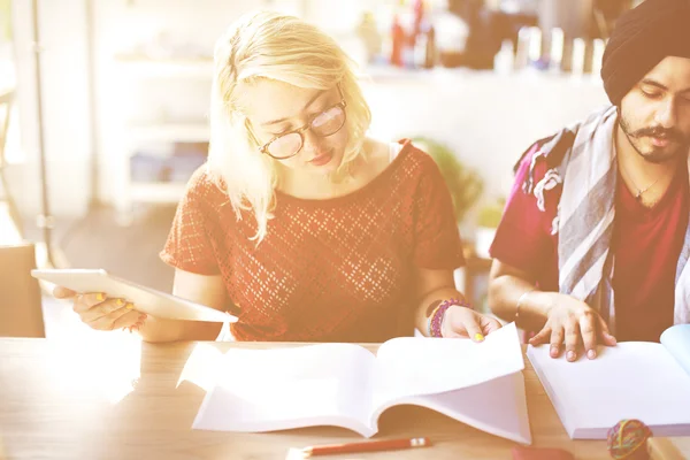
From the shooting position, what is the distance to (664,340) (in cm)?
116

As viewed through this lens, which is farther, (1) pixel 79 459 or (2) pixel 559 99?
(2) pixel 559 99

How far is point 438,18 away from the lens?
3.38 metres

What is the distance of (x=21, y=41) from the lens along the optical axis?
4375mm

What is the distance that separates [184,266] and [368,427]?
2.11ft

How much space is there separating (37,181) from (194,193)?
3.49m

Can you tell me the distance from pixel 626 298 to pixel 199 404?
35.5 inches

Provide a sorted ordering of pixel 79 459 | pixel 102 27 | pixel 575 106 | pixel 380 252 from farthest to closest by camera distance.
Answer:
pixel 102 27
pixel 575 106
pixel 380 252
pixel 79 459

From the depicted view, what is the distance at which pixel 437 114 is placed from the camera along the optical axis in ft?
10.5

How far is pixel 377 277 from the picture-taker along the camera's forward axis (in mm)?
1483

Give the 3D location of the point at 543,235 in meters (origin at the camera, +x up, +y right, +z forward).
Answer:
(-0.01, 0.40, 1.54)

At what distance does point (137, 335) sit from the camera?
1.22m

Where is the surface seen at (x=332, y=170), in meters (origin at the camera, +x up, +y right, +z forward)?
(0.11, -0.02, 1.44)

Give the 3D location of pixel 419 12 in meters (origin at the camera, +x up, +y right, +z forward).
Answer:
(0.96, 0.33, 3.38)

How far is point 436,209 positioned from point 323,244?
232mm

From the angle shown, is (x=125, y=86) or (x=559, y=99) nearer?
(x=559, y=99)

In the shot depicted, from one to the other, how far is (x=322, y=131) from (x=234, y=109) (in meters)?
0.19

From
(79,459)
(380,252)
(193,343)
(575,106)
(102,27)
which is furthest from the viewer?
(102,27)

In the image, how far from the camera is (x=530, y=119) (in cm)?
311

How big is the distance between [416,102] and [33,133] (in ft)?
8.24

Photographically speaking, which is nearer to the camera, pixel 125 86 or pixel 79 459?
pixel 79 459

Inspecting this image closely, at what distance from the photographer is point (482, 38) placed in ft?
11.0

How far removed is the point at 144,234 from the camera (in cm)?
432
